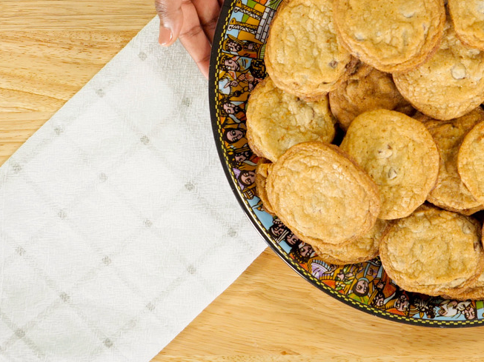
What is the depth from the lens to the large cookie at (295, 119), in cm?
103.0
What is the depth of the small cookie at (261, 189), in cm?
103.2
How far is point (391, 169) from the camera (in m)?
1.013
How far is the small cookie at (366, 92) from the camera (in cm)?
103.3
